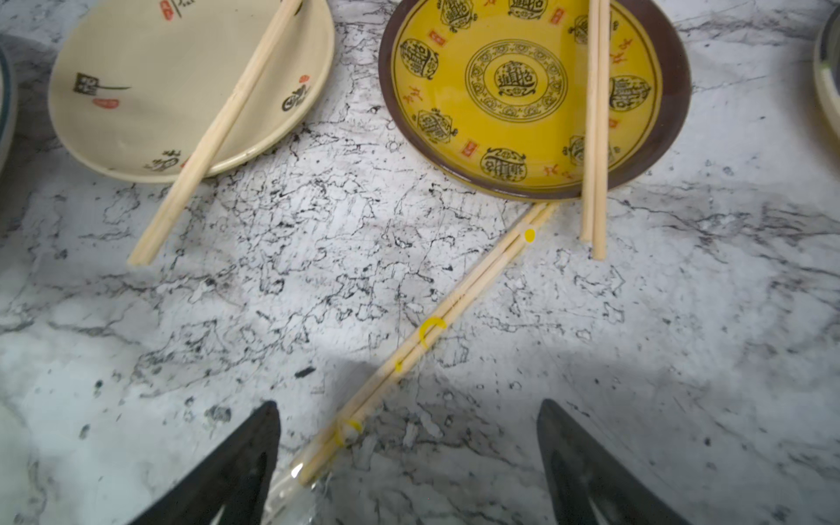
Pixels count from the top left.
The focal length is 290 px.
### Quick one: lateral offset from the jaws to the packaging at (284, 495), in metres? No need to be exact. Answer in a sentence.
Measured left/right from the fingertips, the packaging at (284, 495) sits 0.05 metres left.

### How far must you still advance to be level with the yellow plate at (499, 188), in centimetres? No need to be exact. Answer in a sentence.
Ignoring sideways offset, the yellow plate at (499, 188) is ahead of the fingertips along the gripper's axis by 7 centimetres.

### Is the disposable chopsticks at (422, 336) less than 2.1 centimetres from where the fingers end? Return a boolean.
false

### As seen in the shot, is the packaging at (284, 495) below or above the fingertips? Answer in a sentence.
The packaging at (284, 495) appears below the fingertips in the shot.

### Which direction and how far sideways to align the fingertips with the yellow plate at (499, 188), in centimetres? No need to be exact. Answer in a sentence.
To be in line with the yellow plate at (499, 188), the fingertips should slide 4 centimetres right.

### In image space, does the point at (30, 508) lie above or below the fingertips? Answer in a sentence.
In the image, the point at (30, 508) is below the fingertips.

